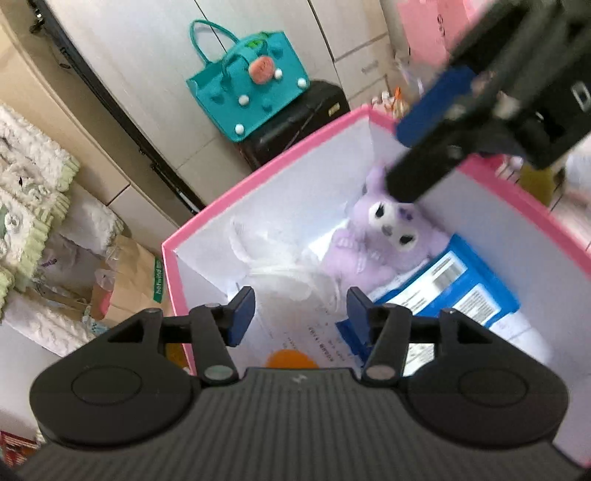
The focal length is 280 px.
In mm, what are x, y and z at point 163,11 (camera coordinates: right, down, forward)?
(-379, -611, 523)

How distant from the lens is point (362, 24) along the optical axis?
33.96 inches

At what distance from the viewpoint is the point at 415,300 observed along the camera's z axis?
0.197 meters

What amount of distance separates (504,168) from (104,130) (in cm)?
112.6

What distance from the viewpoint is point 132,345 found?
0.064m

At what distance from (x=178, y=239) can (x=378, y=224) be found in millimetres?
161

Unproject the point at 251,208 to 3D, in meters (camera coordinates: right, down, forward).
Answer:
(-0.037, -0.016, 0.219)

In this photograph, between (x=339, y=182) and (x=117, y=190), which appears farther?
(x=117, y=190)

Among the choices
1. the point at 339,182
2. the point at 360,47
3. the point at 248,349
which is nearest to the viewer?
the point at 248,349

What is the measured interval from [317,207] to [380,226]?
0.201 ft

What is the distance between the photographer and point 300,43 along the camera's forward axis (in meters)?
0.804

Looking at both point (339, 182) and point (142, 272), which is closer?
point (339, 182)

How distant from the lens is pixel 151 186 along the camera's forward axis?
98.6 centimetres

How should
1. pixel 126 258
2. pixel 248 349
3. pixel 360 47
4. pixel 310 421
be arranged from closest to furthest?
pixel 310 421 → pixel 248 349 → pixel 126 258 → pixel 360 47

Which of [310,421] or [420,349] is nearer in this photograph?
[310,421]

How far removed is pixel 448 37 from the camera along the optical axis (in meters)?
0.649

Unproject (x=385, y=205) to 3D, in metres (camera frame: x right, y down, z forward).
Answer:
(0.074, -0.020, 0.226)

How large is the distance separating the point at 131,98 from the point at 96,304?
690 mm

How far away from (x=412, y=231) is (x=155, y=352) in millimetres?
204

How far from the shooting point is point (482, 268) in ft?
0.594

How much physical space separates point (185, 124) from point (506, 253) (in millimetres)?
865

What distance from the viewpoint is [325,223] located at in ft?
0.875

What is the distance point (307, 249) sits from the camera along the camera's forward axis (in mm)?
270
